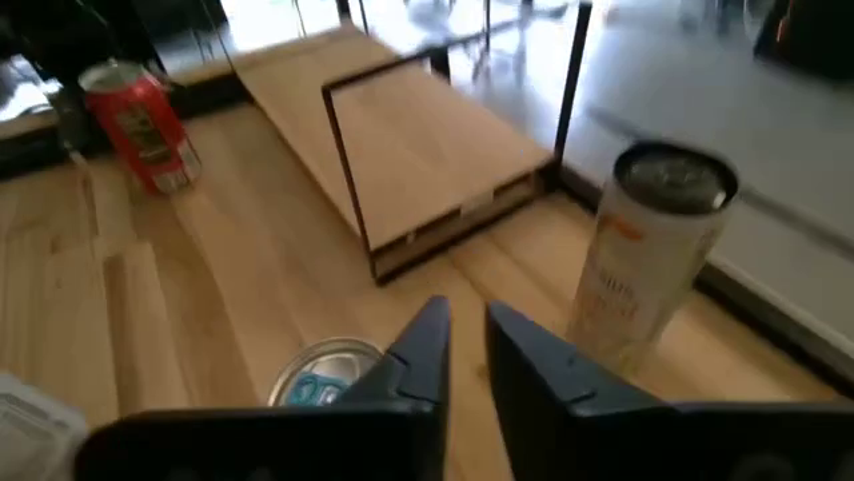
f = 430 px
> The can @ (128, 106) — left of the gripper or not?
yep
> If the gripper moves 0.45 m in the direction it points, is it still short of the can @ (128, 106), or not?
nope
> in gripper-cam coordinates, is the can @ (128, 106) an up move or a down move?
up
